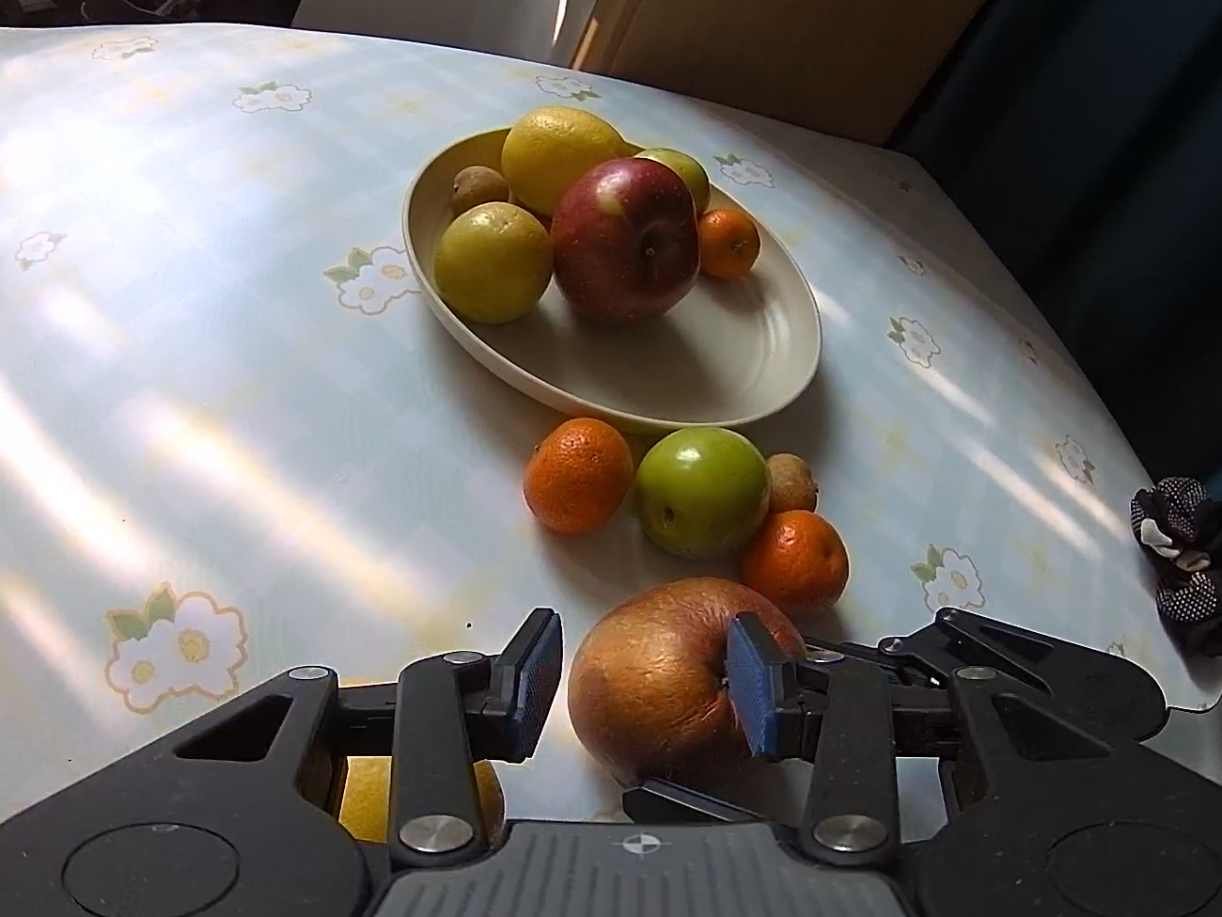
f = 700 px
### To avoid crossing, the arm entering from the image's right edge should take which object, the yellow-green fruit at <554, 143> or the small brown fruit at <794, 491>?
the small brown fruit

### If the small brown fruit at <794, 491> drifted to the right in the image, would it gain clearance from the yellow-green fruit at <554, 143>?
yes

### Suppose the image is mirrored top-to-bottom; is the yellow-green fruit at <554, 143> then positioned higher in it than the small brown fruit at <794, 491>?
no

